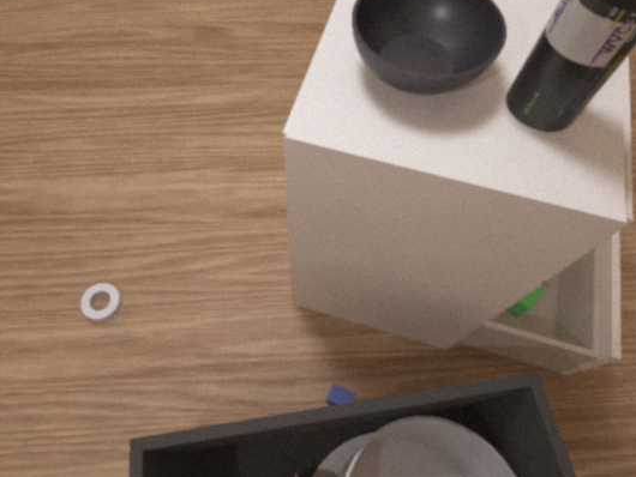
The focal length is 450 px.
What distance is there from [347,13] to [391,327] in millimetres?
437

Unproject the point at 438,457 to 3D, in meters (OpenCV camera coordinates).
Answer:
(0.157, 0.285, 0.593)

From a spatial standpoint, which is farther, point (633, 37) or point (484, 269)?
point (484, 269)

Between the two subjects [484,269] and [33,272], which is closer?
[484,269]

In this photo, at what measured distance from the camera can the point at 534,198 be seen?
1.034 feet

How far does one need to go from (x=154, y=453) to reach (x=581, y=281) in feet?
1.965

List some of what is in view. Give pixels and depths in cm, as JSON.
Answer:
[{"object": "bowl", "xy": [426, 31], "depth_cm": 37.4}]

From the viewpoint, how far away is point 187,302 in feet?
2.291

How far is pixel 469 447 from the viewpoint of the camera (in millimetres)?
531

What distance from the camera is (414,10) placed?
0.370 meters

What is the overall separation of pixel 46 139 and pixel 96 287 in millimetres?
339

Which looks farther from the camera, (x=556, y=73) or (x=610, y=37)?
(x=556, y=73)

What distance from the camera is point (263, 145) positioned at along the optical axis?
83.3cm

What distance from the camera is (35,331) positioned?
0.670 m

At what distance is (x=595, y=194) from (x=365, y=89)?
0.183 metres

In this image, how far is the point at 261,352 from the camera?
66.9cm

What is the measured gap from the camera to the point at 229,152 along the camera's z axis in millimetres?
824

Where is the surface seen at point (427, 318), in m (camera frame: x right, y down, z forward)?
(0.142, 0.103, 0.586)
